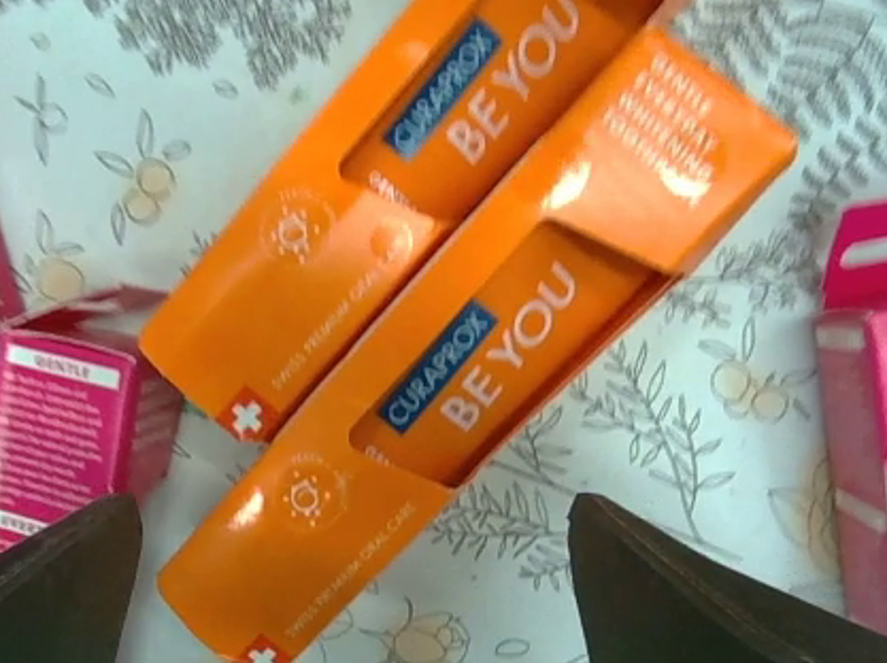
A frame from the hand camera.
Give the depth of the orange toothpaste box at (x=662, y=156) relative to the camera. (Unit: centimeters) Just the number.
=> 16.0
How much length does the orange toothpaste box at (x=662, y=156) have in centimeters? Just the number.
=> 15.6
